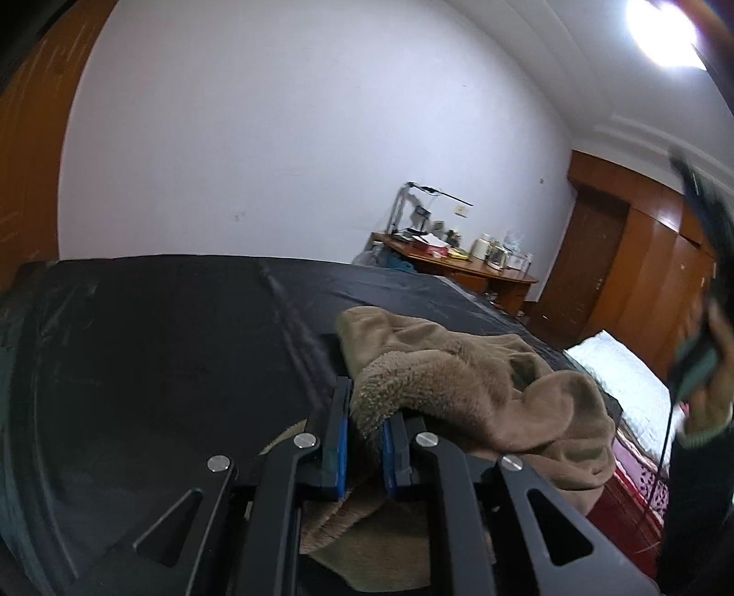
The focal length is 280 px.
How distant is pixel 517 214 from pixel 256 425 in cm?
313.6

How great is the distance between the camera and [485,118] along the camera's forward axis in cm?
180.1

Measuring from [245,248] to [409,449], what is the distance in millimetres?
1633

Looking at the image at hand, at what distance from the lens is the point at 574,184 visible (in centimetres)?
290.5

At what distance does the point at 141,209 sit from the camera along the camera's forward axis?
1.067m

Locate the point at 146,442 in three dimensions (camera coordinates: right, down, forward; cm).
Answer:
(-16.6, 10.2, 14.4)

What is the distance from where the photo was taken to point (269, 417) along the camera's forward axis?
215 mm

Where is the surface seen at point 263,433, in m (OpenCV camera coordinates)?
(-0.083, 0.101, 0.198)

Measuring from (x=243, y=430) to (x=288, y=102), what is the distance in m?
1.581

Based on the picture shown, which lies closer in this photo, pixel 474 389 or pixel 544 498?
pixel 544 498

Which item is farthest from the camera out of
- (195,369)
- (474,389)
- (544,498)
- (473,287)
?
(473,287)

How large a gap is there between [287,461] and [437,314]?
487mm

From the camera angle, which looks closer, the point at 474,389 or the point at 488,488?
the point at 488,488

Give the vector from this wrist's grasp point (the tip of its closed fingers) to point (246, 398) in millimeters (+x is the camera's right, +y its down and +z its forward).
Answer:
(-107, 46, 94)

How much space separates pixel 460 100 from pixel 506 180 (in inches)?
38.56

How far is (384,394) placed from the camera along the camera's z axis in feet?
0.312

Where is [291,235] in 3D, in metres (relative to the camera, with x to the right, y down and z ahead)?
(-0.448, -0.426, 1.603)

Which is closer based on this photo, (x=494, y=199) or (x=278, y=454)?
(x=278, y=454)

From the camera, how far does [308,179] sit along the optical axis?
147.5 cm

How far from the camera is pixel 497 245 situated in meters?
2.520

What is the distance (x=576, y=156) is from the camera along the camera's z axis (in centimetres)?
265.1

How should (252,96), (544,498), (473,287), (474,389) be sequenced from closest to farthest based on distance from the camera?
(544,498)
(474,389)
(252,96)
(473,287)

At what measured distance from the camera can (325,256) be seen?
5.851 ft

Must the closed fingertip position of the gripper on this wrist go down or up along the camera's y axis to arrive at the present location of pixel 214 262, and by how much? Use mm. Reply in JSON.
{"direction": "up", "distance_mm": 117}

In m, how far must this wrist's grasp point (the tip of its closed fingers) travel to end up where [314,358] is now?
0.187

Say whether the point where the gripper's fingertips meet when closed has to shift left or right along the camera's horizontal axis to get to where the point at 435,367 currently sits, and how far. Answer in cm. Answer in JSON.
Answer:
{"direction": "right", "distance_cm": 2.6}

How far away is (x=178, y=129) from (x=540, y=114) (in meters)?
3.255
